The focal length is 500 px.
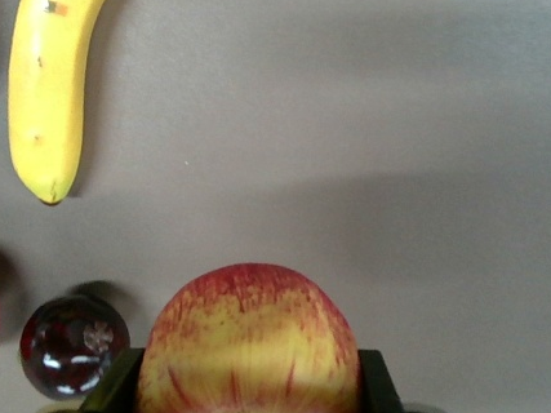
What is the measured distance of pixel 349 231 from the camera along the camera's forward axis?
0.31m

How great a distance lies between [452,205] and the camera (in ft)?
0.99

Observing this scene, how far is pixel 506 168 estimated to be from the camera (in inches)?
11.65

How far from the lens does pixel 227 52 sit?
0.905 feet

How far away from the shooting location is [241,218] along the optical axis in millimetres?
305

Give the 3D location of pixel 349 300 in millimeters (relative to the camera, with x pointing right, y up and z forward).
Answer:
(47, -60, 323)

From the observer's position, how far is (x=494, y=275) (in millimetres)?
318

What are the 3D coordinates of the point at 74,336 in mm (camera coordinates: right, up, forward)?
(-111, -71, 277)

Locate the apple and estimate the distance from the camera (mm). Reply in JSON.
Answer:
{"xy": [245, 380], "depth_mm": 122}

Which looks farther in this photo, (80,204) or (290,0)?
(80,204)

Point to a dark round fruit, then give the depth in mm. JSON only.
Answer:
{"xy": [74, 345], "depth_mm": 276}

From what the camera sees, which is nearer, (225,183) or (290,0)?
(290,0)

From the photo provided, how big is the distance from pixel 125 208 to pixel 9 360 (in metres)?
0.14

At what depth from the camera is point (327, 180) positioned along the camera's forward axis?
29.8 cm

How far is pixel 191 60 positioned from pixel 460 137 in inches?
6.32

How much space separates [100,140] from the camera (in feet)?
0.95

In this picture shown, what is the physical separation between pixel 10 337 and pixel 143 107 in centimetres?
18.0

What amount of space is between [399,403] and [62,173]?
0.21 meters

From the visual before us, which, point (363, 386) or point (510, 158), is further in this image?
point (510, 158)
